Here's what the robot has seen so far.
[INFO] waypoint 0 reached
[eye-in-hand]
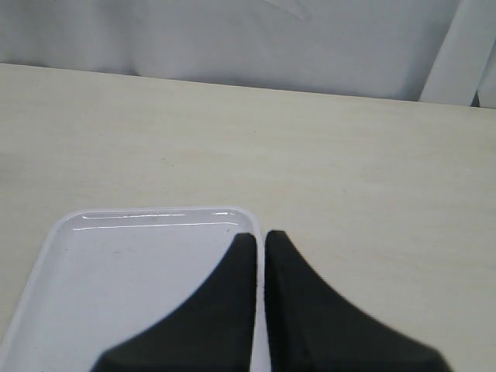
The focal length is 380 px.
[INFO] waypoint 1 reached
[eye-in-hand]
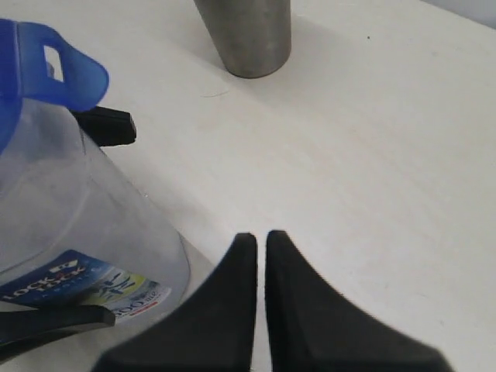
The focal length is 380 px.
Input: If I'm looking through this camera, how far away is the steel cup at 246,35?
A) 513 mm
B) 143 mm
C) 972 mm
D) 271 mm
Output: D
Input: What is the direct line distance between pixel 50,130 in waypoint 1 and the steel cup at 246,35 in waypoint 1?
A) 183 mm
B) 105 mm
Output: A
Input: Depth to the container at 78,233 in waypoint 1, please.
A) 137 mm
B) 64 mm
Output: A
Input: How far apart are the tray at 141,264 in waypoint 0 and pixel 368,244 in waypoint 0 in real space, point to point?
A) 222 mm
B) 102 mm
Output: A
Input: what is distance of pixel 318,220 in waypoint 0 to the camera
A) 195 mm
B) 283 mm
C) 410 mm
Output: C
